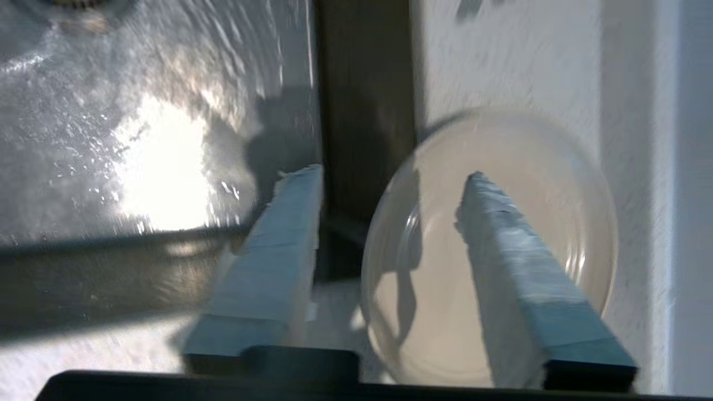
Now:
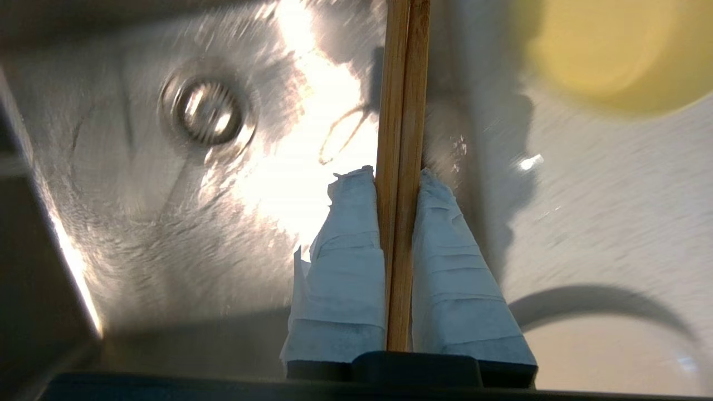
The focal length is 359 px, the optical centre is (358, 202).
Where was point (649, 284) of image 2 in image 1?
[551, 118]
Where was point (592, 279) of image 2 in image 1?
[509, 107]
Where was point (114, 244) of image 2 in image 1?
out of view
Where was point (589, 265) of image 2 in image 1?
[506, 94]
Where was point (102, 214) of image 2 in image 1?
out of view
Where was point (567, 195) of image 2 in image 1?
[487, 29]
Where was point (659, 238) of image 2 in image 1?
[556, 80]
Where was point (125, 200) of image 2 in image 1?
out of view
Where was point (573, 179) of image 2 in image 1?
[491, 16]
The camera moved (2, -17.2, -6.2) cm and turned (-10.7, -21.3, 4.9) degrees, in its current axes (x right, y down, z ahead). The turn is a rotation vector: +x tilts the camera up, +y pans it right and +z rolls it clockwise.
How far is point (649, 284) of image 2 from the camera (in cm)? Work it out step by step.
Match in image 1: (551, 118)
Lens distortion: small
With the camera's turn undone = (551, 118) rotated by (10.7, 21.3, -4.9) degrees = (795, -37)
Parallax in y = -37 - 284 = -321 px
Pixels from centre = -37 - 202 = -239 px
Depth = (focal length * move down - pixels from centre * move ahead) / parallax = (359 * (-17.2) - (-239) * (-6.2)) / (-321) = (-6174.8 - 1481.8) / (-321) = -7656.6 / (-321) = 23.9 cm
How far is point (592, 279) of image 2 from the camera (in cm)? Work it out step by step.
Match in image 1: (509, 107)
Lens distortion: small
With the camera's turn undone = (509, 107) rotated by (10.7, 21.3, -4.9) degrees = (715, -37)
Parallax in y = -37 - 279 = -316 px
Pixels from centre = -37 - 202 = -239 px
Depth = (focal length * move down - pixels from centre * move ahead) / parallax = (359 * (-17.2) - (-239) * (-6.2)) / (-316) = (-6174.8 - 1481.8) / (-316) = -7656.6 / (-316) = 24.2 cm
